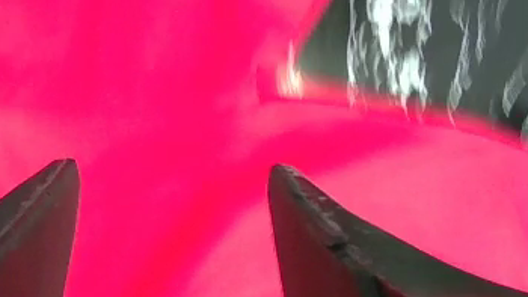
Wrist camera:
<question>Euclidean distance, fingertips → the red cloth at column 109, row 6, in centimeters? Round it. Leave out the unit.</question>
<answer>18</answer>
